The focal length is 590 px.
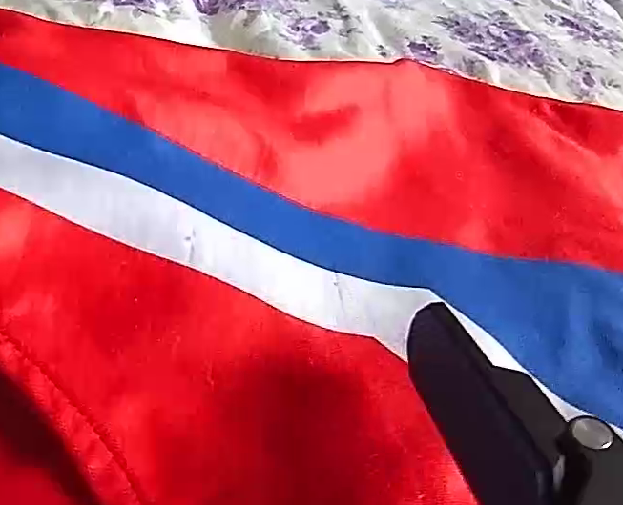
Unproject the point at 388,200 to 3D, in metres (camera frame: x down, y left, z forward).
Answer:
(-0.015, -0.023, 0.176)

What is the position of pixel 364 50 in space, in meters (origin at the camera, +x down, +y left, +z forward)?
(-0.092, -0.027, 0.261)

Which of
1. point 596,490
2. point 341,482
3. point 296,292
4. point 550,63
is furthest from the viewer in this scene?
point 550,63

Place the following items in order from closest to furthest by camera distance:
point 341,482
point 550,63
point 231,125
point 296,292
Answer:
point 341,482 → point 296,292 → point 231,125 → point 550,63

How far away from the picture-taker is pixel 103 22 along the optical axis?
197mm

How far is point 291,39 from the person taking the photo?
0.830 feet

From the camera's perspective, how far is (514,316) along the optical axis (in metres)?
0.154

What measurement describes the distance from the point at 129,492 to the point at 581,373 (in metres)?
0.115

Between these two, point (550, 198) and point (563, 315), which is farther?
point (550, 198)

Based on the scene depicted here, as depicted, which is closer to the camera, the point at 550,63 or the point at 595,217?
the point at 595,217

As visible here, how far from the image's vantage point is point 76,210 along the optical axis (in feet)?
0.375

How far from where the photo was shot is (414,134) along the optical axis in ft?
0.670

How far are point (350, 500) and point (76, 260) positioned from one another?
7.0 cm

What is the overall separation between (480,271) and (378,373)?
54 millimetres

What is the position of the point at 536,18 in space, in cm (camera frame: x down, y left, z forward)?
(-14.3, -15.5, 34.6)

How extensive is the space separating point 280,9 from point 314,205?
0.524 feet

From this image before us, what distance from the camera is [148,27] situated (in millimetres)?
208

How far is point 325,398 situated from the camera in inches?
4.62

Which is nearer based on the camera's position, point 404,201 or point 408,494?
point 408,494

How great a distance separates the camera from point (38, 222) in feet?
0.351

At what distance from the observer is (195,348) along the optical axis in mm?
111

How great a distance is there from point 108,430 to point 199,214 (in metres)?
0.057

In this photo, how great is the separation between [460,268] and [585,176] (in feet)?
0.282
